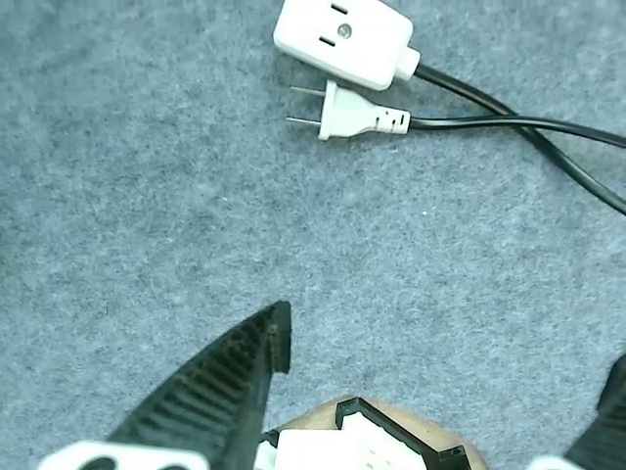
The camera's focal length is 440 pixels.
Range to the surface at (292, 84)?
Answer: The camera is 192 millimetres from the surface at (292, 84).
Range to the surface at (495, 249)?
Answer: The camera is 215 millimetres from the surface at (495, 249).
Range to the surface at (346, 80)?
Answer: The camera is 183 millimetres from the surface at (346, 80).
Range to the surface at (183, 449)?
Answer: The camera is 77 millimetres from the surface at (183, 449).
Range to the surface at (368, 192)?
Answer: The camera is 206 millimetres from the surface at (368, 192).
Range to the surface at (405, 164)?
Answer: The camera is 202 millimetres from the surface at (405, 164).
